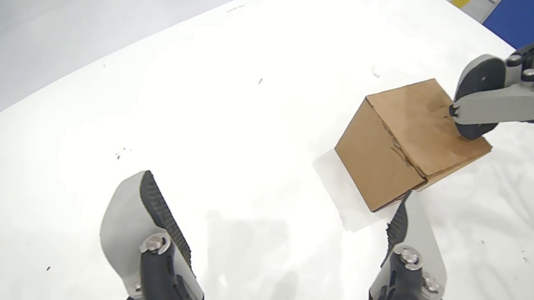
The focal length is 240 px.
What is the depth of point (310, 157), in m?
0.26
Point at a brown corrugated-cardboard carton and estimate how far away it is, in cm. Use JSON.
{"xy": [400, 143], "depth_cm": 17.9}
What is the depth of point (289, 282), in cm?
20.2
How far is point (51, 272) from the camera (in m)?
0.18
